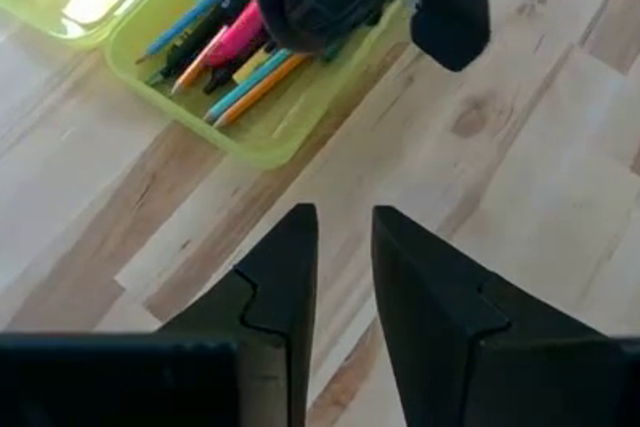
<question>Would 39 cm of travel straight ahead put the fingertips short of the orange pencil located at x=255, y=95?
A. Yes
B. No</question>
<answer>B. No</answer>
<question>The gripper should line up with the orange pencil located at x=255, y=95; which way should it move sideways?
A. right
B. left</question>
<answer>B. left</answer>
